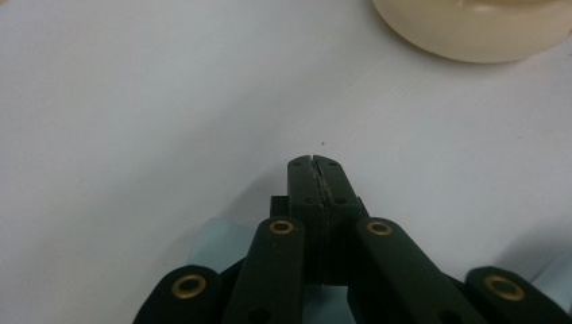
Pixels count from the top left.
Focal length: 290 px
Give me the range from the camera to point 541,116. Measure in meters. 0.127 meters
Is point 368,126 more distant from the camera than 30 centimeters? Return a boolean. false
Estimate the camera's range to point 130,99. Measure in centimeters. 14.1 centimeters
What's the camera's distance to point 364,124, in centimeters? 13.0 centimeters
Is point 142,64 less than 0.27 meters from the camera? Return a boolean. true
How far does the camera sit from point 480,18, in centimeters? 11.1 centimeters
